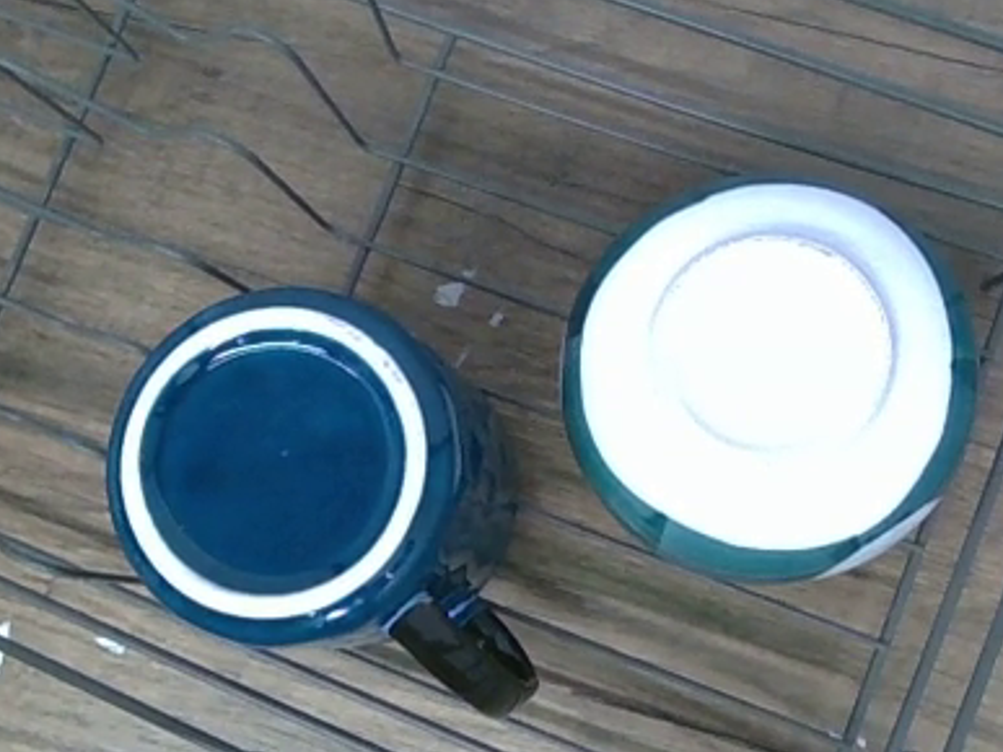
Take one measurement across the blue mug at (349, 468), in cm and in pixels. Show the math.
Physical size: about 7.4 cm
Opposite edges: (300, 643), (392, 321)
Size in the image = sqrt((392 - 300)^2 + (643 - 321)^2) = 335 px
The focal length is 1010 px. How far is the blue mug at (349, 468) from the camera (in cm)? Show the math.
Depth = focal length * physical size / size in the image = 1010 * 7.4 / 335 = 22.3 cm
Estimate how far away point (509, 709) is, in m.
0.259
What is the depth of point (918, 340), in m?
0.245
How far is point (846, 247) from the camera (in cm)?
24.8
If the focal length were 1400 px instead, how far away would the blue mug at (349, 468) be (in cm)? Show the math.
Depth = focal length * physical size / size in the image = 1400 * 7.4 / 335 = 30.9 cm
